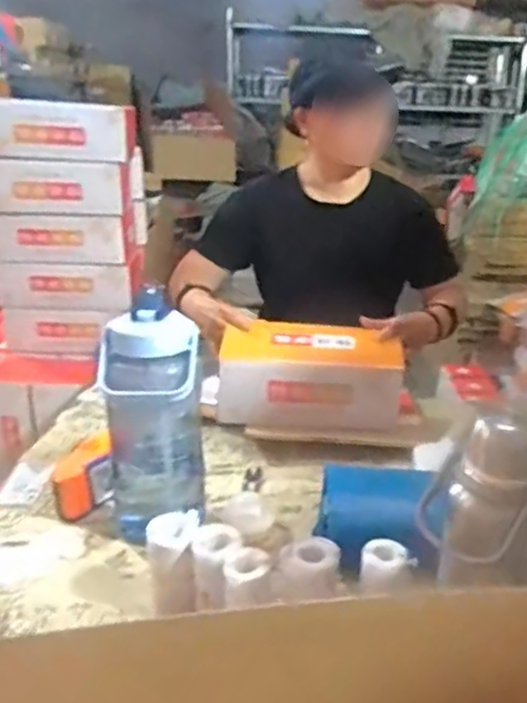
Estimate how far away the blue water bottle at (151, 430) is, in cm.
77.1
